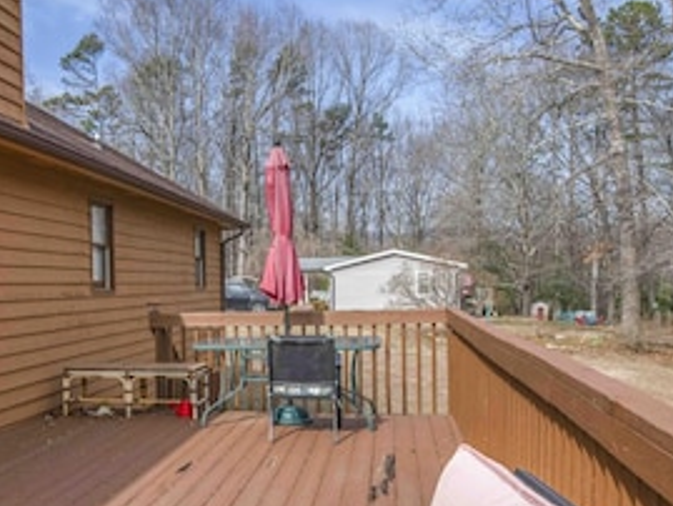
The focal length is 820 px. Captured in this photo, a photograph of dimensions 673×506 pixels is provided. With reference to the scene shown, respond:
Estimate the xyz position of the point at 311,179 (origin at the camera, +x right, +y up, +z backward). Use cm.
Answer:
(-129, 333, -3831)

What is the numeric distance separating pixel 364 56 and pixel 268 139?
629 centimetres

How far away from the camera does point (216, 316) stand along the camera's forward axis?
7699 mm

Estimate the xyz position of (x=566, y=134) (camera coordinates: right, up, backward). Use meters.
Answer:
(5.09, 2.67, -20.50)

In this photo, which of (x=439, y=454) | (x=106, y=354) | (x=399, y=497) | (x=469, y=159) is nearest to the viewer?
(x=399, y=497)

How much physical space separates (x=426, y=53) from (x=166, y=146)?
13.9 meters

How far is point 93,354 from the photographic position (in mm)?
7768

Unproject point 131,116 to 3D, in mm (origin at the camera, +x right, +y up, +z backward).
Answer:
(-7725, 5139, -30403)

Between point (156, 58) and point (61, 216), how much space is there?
2449 centimetres

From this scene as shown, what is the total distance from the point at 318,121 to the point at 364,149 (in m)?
2.68

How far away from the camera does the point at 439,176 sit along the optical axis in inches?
1390

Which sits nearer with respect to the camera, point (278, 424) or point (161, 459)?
point (161, 459)

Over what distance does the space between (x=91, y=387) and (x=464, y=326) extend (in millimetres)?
3724

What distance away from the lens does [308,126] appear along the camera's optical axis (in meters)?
36.5

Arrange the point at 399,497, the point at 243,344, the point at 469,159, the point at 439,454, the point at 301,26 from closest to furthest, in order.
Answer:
the point at 399,497 → the point at 439,454 → the point at 243,344 → the point at 469,159 → the point at 301,26

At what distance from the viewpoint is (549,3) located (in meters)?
19.9

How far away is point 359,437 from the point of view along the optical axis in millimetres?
5868

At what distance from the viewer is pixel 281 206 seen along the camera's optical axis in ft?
19.9

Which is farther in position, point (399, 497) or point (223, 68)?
point (223, 68)

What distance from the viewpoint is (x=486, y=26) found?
19468 millimetres

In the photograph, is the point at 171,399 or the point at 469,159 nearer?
the point at 171,399

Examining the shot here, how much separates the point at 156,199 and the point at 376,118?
29437 mm

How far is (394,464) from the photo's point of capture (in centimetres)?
489
